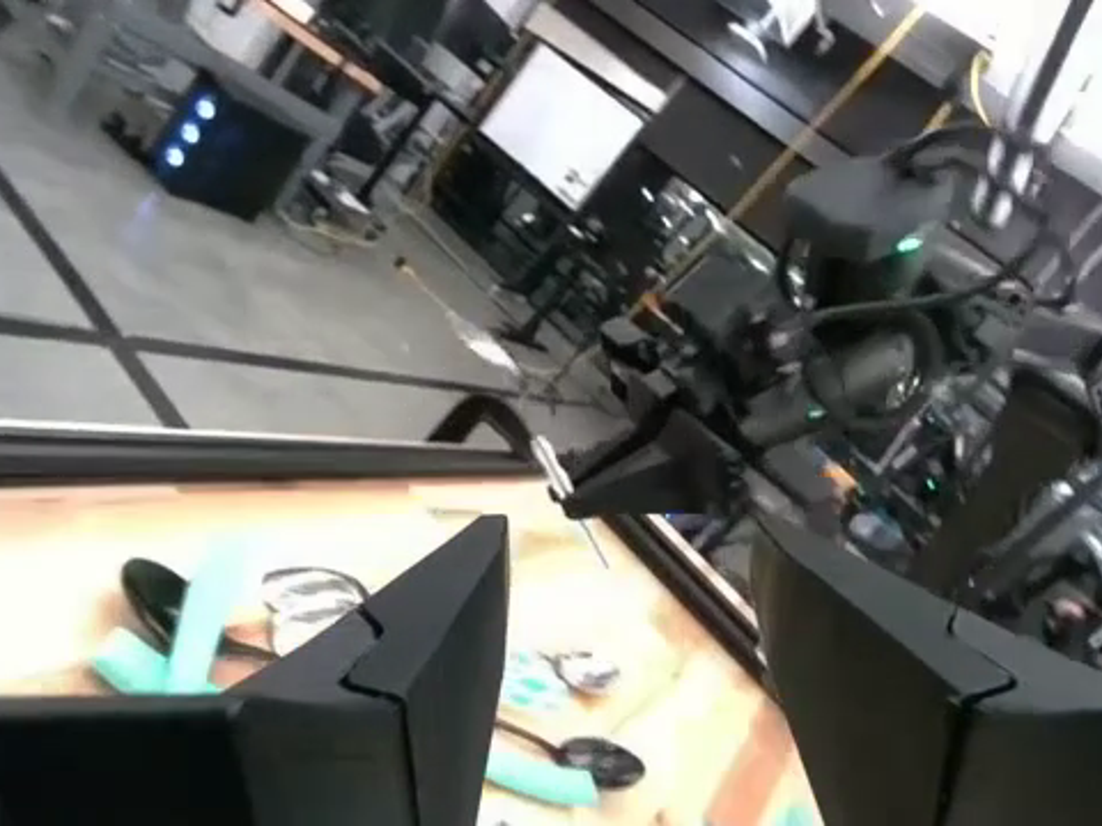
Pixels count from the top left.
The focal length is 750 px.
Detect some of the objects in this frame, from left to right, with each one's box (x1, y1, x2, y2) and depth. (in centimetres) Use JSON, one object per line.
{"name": "turquoise plastic utensil", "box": [92, 629, 220, 695], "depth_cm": 28.1}
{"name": "black spoon", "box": [122, 558, 276, 661], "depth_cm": 30.6}
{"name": "black computer tower", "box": [145, 73, 310, 220], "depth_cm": 310.0}
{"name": "turquoise plastic utensil", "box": [163, 544, 248, 693], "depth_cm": 31.8}
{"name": "metal spoon", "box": [262, 567, 370, 656], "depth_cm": 38.4}
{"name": "whiteboard", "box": [480, 44, 643, 209], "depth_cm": 522.8}
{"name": "turquoise plastic utensil", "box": [484, 748, 599, 808], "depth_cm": 39.5}
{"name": "black spoon", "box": [496, 718, 645, 789], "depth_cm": 43.7}
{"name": "metal spoon", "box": [544, 652, 620, 698], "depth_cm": 51.9}

